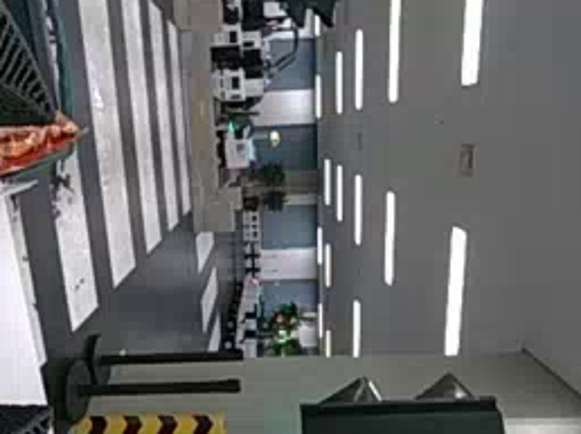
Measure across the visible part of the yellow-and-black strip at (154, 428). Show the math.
Physical size: about 78.2 cm
Edge pixels: (77, 428), (224, 428)
Size in the image = 224 - 77 = 147 px
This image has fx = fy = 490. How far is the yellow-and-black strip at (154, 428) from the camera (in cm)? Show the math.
Depth = focal length * physical size / size in the image = 490 * 78.2 / 147 = 260.7 cm
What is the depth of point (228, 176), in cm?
956.0
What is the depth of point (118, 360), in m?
2.95
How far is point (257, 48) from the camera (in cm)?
918.4
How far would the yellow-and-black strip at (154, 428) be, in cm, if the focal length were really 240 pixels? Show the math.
Depth = focal length * physical size / size in the image = 240 * 78.2 / 147 = 127.7 cm
